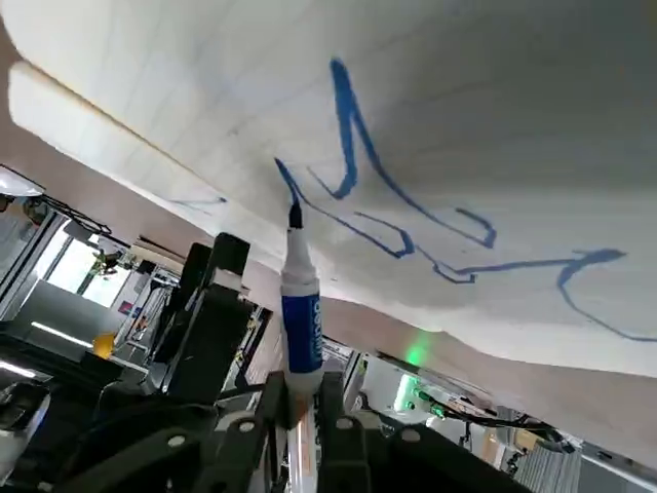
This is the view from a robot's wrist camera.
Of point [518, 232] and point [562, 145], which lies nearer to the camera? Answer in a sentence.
Pretty sure it's point [562, 145].
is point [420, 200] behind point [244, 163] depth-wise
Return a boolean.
false
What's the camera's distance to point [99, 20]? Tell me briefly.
Depth: 8.0 cm.
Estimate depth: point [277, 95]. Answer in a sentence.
The camera is 7.8 cm from point [277, 95].
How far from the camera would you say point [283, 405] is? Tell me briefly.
Depth: 13.5 cm.
